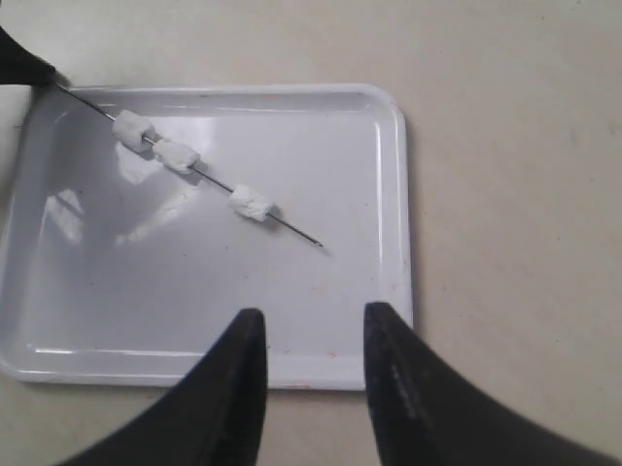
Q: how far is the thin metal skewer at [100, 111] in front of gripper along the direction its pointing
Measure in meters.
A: 0.246
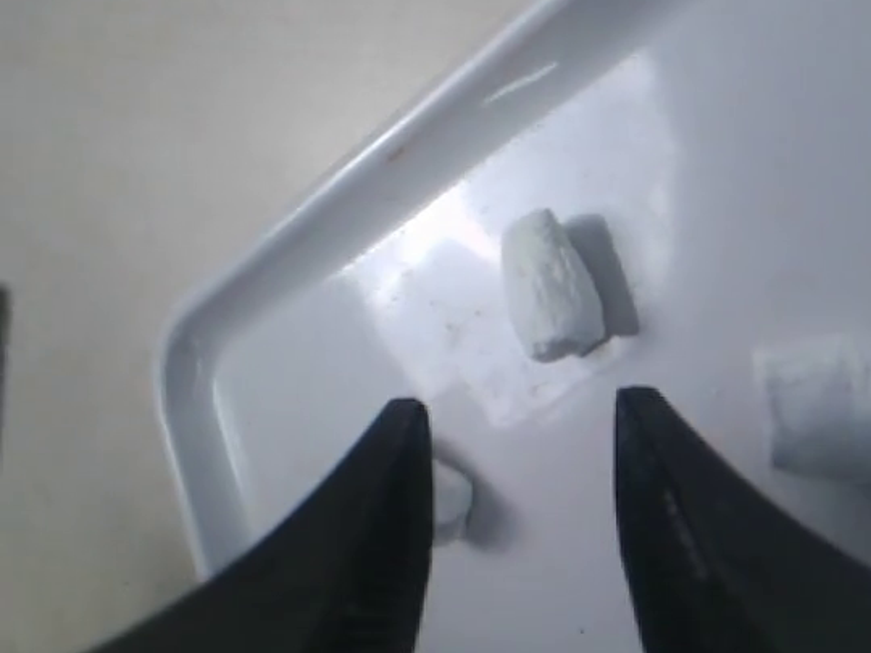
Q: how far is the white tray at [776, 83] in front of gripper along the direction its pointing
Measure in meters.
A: 0.039
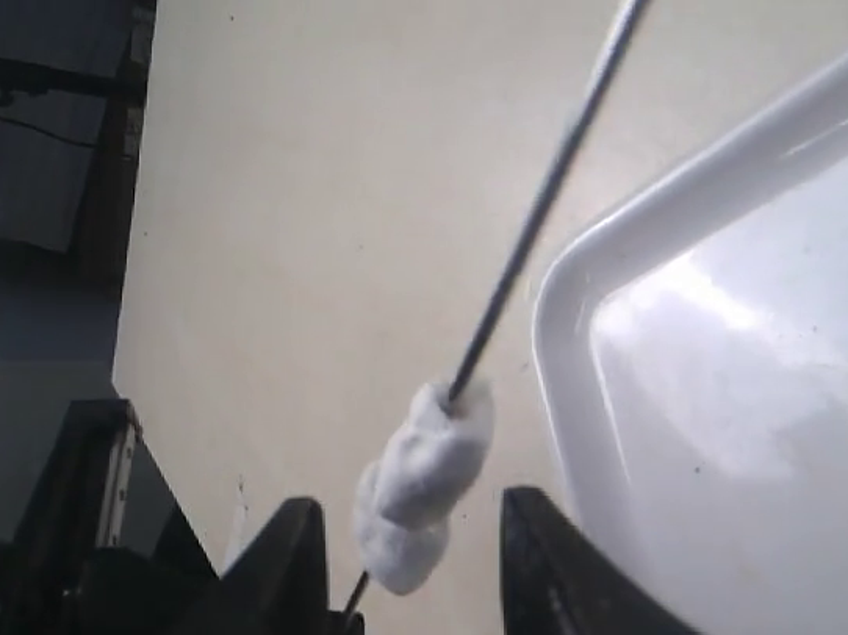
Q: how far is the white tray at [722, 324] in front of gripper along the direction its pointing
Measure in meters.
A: 0.086
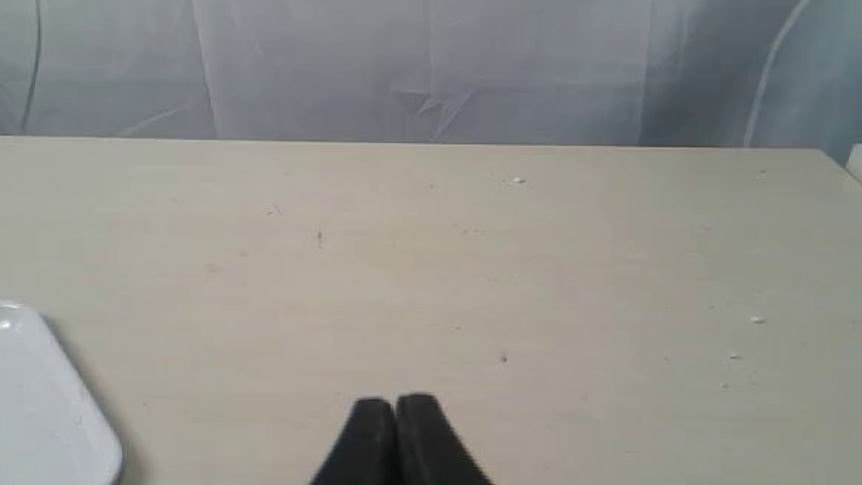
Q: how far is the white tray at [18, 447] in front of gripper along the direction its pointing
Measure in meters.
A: 0.201
